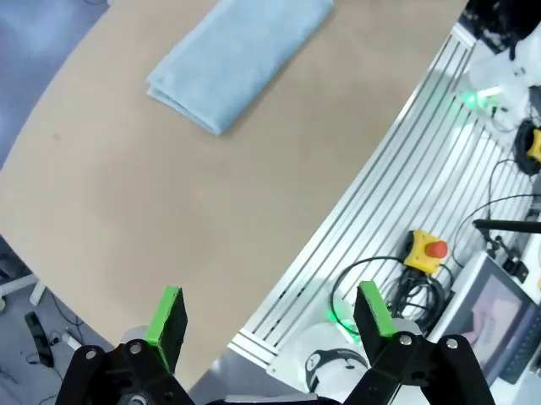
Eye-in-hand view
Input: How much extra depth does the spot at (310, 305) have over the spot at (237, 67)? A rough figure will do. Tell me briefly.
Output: 161 millimeters more distance.
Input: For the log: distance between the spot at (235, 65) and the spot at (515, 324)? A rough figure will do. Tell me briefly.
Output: Looks like 959 millimeters.
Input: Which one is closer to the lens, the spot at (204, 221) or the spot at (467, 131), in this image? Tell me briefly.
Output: Going with the spot at (204, 221).
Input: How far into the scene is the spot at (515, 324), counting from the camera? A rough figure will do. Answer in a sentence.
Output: The spot at (515, 324) sits about 622 millimeters away.
